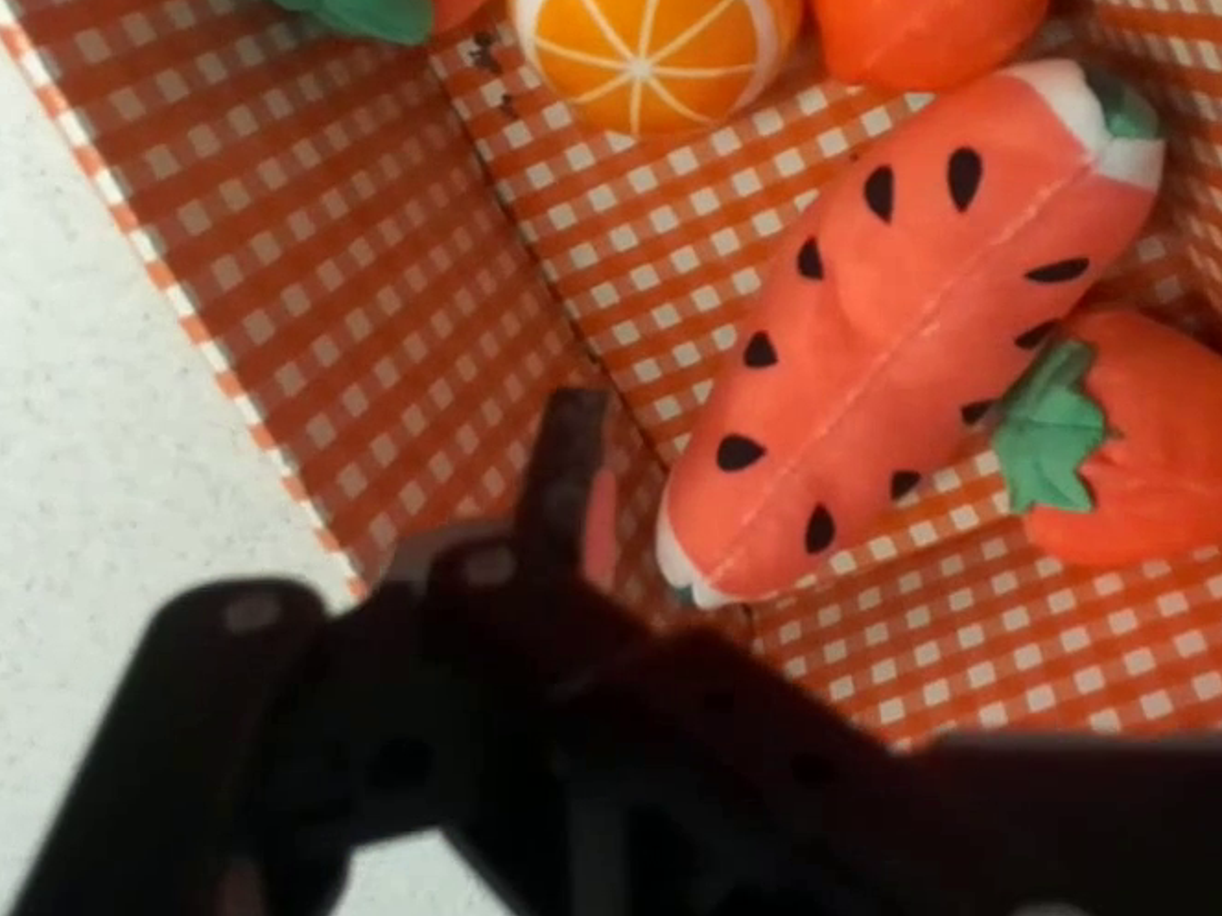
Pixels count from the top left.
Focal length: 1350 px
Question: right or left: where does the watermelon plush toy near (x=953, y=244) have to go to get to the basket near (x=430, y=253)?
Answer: left

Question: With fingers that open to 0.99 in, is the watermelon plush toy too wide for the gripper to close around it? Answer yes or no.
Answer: yes

